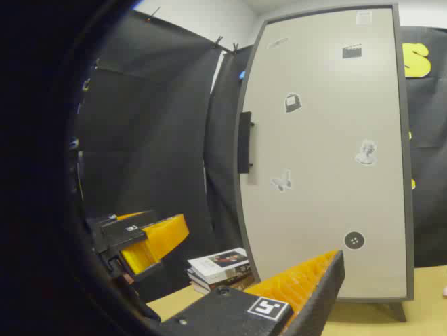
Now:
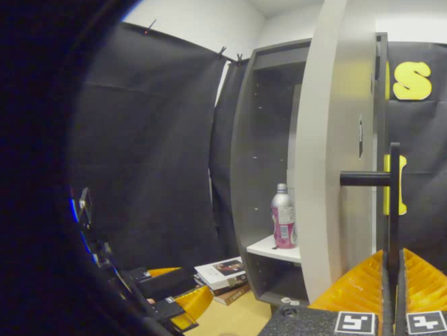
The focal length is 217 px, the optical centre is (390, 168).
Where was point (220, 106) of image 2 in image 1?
[215, 94]
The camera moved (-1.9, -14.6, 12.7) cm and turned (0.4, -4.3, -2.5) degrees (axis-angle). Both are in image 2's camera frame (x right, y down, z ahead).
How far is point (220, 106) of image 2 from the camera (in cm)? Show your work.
In image 1: (215, 94)
Lens distortion: too large to triangulate
Depth: about 90.1 cm
